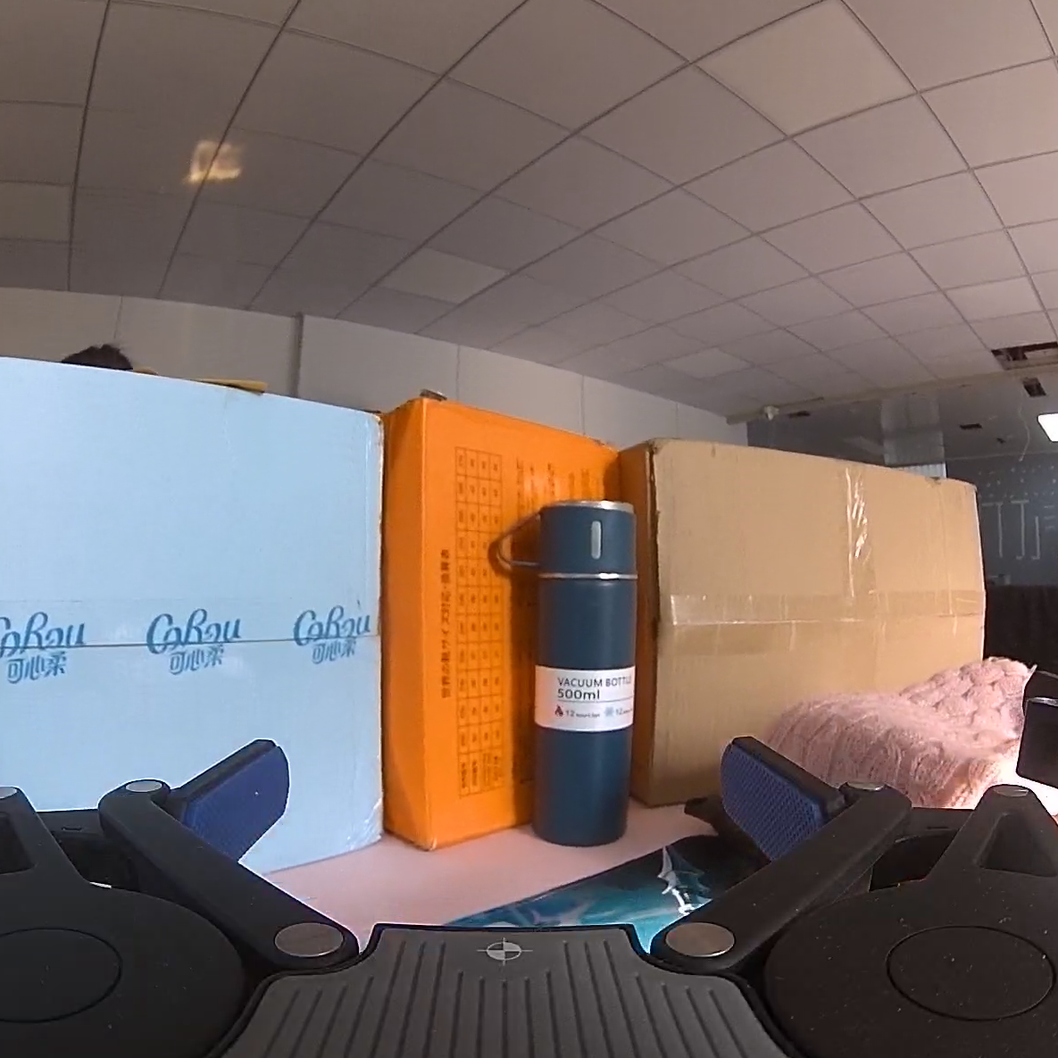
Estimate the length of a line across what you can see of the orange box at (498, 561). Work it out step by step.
True size ≈ 28.8 cm
Endpoints: (493, 831), (501, 415)
Apparent size = sqrt((501 - 493)^2 + (831 - 415)^2) = 416 px
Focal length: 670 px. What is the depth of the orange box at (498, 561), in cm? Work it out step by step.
Depth = focal length * true size / apparent size = 670 * 28.8 / 416 = 46.4 cm
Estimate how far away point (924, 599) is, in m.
0.56
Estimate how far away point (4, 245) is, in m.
2.43
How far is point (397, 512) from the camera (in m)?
0.42
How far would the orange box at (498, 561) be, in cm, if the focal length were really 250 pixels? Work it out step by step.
Depth = focal length * true size / apparent size = 250 * 28.8 / 416 = 17.3 cm
